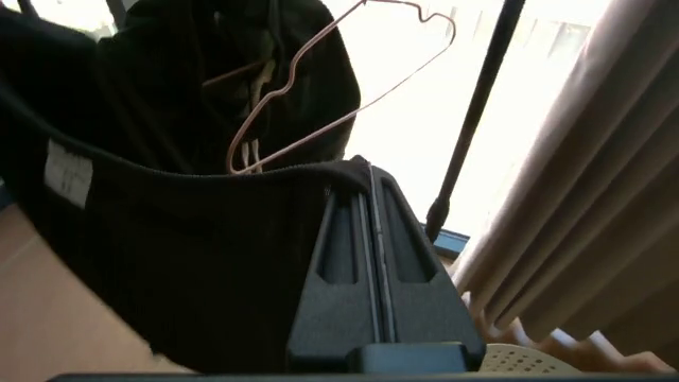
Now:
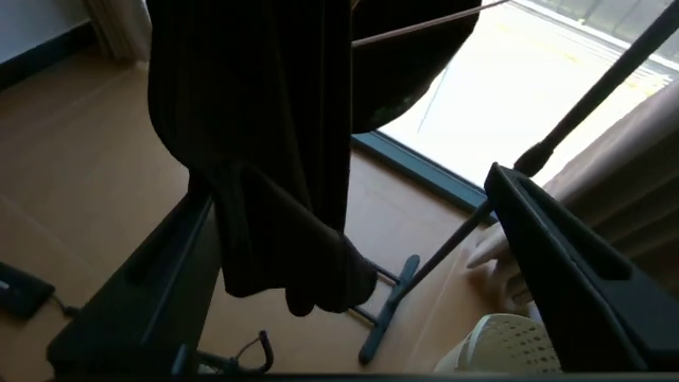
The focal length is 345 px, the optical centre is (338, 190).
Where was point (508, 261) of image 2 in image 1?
[477, 293]
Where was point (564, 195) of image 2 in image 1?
[498, 224]
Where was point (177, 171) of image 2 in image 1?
hidden
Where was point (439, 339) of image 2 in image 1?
out of view
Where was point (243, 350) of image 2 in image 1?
out of view
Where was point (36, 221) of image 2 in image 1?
out of view
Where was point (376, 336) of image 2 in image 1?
out of view
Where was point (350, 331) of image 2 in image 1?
out of view
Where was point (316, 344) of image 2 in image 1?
out of view
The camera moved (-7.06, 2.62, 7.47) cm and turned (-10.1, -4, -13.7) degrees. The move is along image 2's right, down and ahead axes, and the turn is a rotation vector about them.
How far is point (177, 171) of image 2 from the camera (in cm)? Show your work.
Same point in image 1: hidden, so can't triangulate
Estimated depth ≈ 135.2 cm
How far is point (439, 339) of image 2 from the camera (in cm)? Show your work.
Same point in image 1: out of view, so can't triangulate
Estimated depth ≈ 113.7 cm
